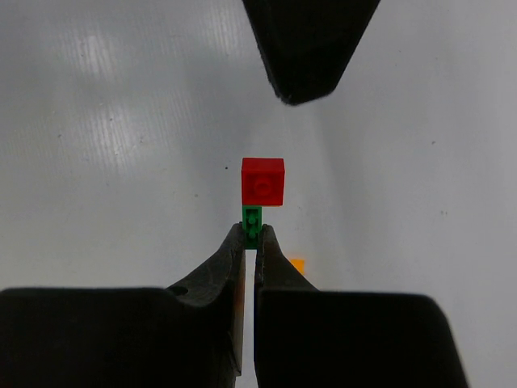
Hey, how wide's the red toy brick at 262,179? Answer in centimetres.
Probably around 1.6cm.

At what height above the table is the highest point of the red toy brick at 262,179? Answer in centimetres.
It reaches 21.5cm.

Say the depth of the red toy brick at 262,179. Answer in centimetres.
Depth: 11.7cm.

